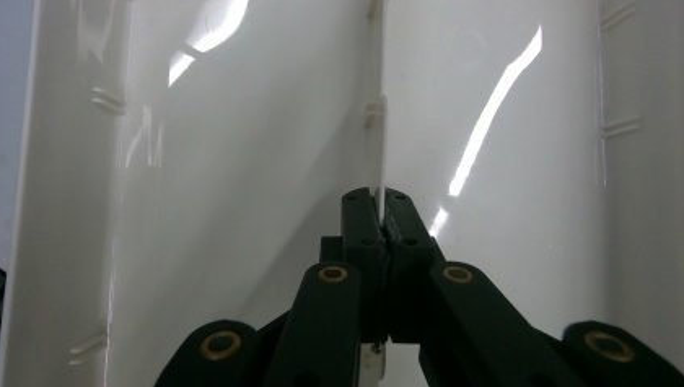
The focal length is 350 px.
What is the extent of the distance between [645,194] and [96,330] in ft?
0.860

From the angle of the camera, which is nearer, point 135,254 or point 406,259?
point 406,259

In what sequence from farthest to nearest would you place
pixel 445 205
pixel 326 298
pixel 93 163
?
1. pixel 445 205
2. pixel 93 163
3. pixel 326 298

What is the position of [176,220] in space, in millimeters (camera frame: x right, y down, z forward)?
(-79, 13, 168)

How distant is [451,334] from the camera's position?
0.064 m

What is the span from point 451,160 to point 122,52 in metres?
0.169

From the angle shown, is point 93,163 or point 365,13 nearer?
point 93,163

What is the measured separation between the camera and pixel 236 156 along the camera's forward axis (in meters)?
0.172

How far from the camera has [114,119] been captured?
0.540 ft

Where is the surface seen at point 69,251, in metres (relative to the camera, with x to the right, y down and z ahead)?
(-0.110, 0.023, 0.140)

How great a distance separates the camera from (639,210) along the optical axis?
0.169 m

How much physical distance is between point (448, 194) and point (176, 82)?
146mm

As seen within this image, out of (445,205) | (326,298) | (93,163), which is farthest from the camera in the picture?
(445,205)

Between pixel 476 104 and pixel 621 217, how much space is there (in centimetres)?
9.2

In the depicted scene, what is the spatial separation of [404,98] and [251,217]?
0.317ft

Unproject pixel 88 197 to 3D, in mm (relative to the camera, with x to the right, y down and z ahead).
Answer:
(-107, 2, 147)

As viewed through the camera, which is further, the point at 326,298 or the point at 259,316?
the point at 259,316

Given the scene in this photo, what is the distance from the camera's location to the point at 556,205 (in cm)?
18.2

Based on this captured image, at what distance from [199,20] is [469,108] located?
14.3 centimetres

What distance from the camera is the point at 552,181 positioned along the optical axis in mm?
183

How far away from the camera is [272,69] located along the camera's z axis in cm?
17.5

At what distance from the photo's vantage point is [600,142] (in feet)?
0.610

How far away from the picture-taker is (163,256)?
0.548 feet
